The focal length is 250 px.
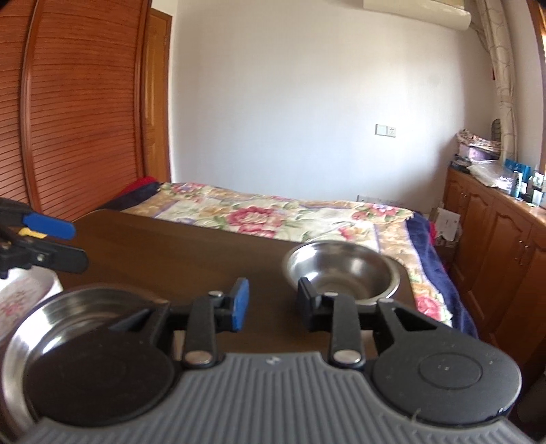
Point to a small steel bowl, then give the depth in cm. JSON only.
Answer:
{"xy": [341, 270], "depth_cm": 31.1}

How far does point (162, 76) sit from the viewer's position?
1.890 meters

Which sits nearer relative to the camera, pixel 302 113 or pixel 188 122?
pixel 302 113

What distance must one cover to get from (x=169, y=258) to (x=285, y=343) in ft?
0.716

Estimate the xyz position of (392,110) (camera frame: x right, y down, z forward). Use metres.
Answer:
(0.920, -0.894, 1.676)

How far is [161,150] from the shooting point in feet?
7.027

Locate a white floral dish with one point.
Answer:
(20, 297)

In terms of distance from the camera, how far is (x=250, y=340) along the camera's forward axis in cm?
22.4

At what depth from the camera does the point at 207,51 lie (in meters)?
1.836

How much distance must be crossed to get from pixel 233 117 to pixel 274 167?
1.875ft

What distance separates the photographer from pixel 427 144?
1687mm

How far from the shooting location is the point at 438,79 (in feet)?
4.756

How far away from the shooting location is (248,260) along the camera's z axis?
1.167 feet

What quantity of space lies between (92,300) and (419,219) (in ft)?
4.286

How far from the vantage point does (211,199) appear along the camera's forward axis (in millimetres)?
1369

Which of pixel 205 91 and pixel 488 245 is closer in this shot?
pixel 488 245

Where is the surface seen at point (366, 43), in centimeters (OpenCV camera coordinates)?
(71.8, -143.0, 151.4)

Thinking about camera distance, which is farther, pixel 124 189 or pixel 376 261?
pixel 124 189

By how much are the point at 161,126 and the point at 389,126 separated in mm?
1990
